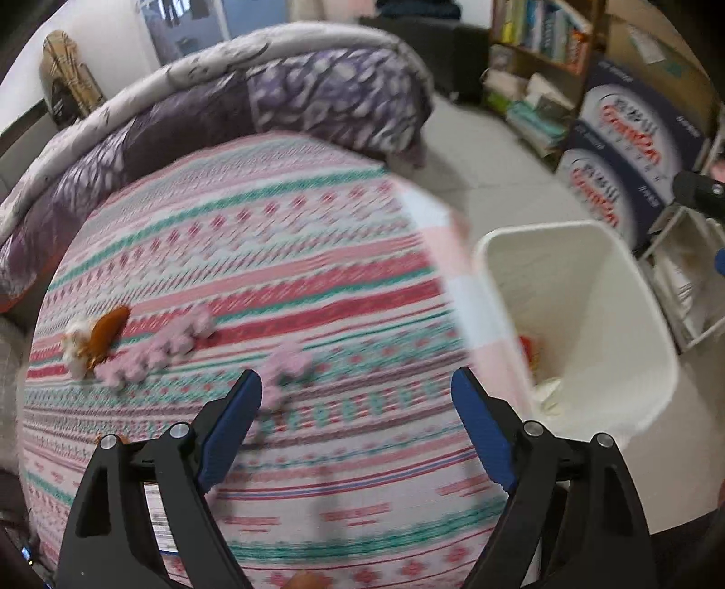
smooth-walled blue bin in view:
No
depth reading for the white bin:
29.4 centimeters
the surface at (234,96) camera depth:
32.8 centimeters
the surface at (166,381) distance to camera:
17.8 centimeters
